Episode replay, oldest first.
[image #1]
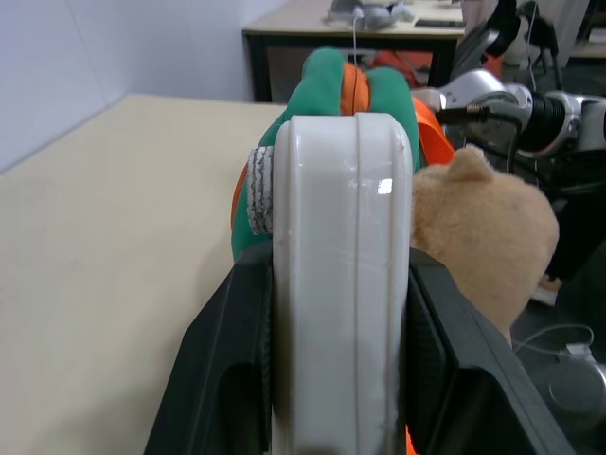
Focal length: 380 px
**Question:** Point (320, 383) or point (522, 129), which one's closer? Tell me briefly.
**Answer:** Going with point (320, 383).

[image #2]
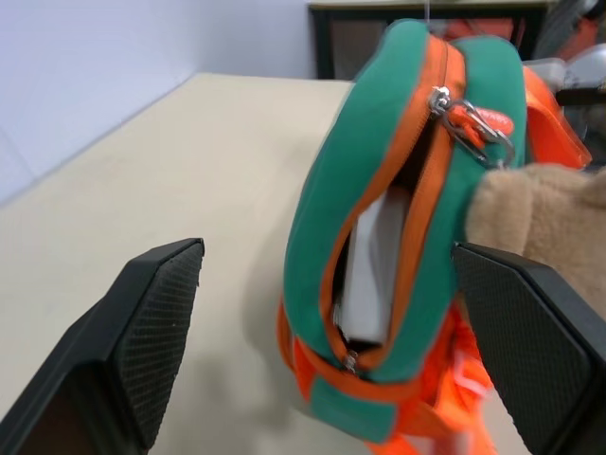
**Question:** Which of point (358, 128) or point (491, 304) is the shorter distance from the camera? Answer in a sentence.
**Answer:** That's point (491, 304).

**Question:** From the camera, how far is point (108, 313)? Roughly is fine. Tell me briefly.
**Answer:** Approximately 6 centimeters.

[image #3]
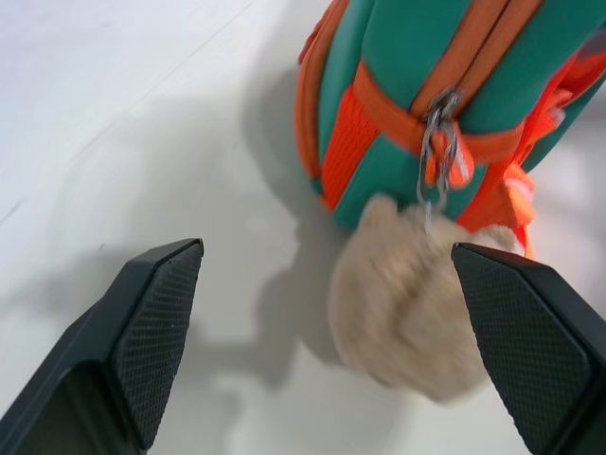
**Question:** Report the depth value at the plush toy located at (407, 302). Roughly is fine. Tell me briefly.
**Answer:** About 12 centimeters from the camera.

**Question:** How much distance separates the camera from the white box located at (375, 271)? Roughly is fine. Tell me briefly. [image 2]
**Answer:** 15 centimeters, roughly.

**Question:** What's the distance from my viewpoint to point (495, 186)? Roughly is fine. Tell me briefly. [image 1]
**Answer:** 14 centimeters, roughly.

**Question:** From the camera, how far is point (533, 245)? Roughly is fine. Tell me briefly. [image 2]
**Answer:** Depth: 12 centimeters.

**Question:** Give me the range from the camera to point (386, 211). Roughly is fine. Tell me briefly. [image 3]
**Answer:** 14 centimeters or so.

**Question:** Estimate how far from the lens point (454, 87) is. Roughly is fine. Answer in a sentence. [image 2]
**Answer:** It's roughly 14 centimeters from the lens.

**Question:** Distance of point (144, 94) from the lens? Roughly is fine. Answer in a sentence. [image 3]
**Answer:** The depth is 24 centimeters.

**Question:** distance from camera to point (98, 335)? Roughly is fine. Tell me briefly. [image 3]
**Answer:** Depth: 6 centimeters.

